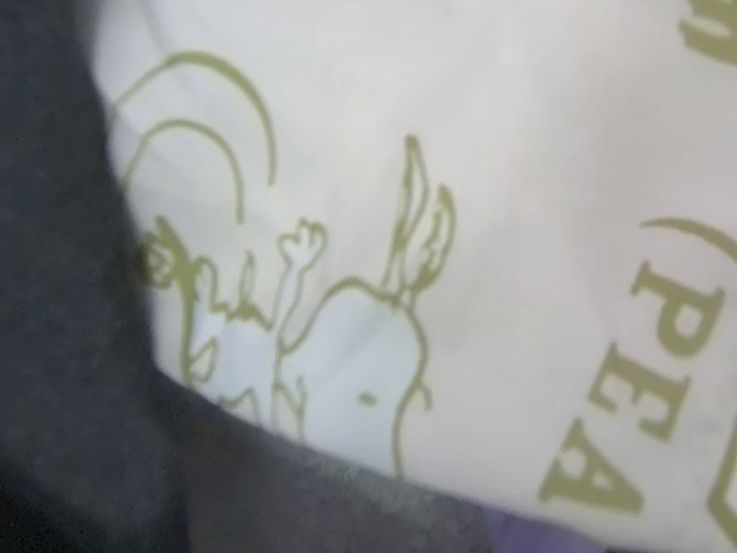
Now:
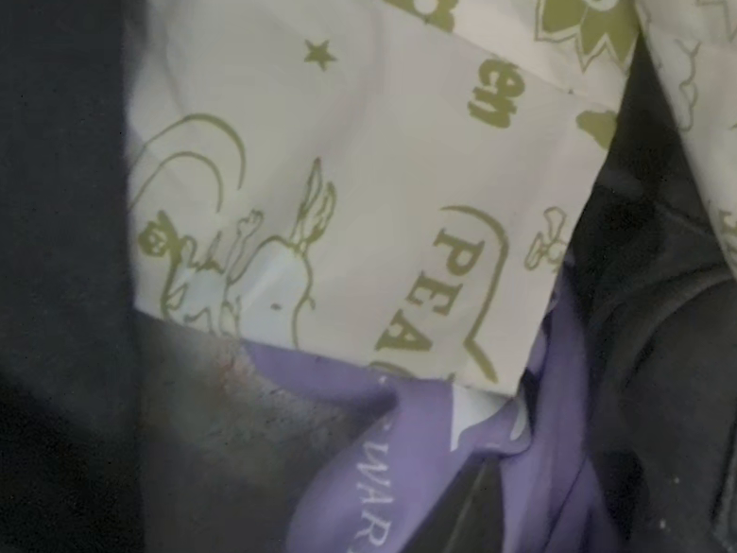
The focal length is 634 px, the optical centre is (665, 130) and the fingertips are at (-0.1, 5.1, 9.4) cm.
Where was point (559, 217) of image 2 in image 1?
out of view
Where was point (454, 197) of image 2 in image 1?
[663, 202]
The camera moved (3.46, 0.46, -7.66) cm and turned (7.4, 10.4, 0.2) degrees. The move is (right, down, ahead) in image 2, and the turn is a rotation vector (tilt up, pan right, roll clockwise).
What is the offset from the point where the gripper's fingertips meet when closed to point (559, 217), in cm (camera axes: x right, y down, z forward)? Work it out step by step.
In image 1: out of view, so can't triangulate
Estimated depth ~ 15.5 cm
Right of the camera = (x - centre x) * depth / focal length = (559 - 665) * 15.5 / 634 = -2.6 cm
Down from the camera = (y - centre y) * depth / focal length = (217 - 130) * 15.5 / 634 = 2.1 cm
Offset = (right, down, depth) - fingertips = (-2.6, 2.1, 15.5) - (-0.1, 5.1, 9.4) = (-2.5, -3.0, 6.1) cm
Between the fingers? no
